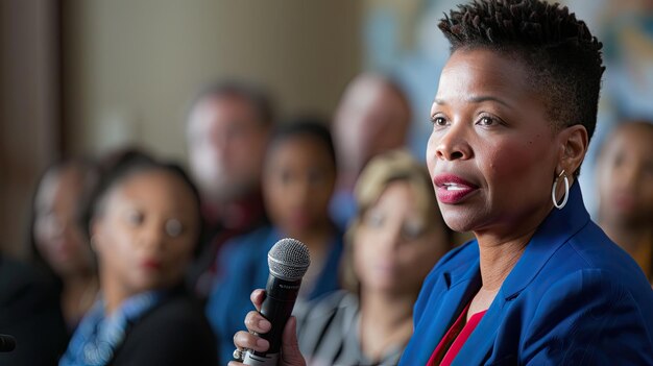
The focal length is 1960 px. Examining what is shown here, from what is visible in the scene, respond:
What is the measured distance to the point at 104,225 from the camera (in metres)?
5.76

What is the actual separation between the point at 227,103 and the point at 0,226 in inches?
92.3

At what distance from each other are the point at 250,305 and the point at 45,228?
3.65 feet

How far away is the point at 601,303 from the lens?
2.49 m

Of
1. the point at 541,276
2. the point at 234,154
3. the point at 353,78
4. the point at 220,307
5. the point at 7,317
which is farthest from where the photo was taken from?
the point at 353,78

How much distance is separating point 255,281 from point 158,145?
5.32 m

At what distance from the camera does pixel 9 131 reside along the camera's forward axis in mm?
11766

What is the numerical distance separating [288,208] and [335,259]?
0.47 meters

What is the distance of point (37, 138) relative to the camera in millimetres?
11914

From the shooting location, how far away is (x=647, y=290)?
8.61ft

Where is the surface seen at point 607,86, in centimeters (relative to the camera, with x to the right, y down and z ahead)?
(129, -44, 895)

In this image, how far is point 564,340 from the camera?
2475mm

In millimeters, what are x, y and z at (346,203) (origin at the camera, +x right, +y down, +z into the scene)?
(89, 91, 8555)

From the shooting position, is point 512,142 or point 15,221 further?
point 15,221

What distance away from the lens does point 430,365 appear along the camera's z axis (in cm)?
295

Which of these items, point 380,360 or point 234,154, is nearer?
point 380,360

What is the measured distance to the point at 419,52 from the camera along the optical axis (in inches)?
422

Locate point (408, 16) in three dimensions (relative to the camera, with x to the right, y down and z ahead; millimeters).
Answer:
(454, -924, 10836)

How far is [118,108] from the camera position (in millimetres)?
12484

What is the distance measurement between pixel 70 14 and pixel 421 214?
731 cm

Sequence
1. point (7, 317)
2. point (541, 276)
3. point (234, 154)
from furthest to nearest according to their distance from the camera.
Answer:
point (234, 154) → point (7, 317) → point (541, 276)

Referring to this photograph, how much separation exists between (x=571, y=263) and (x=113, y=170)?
141 inches

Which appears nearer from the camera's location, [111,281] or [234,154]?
[111,281]
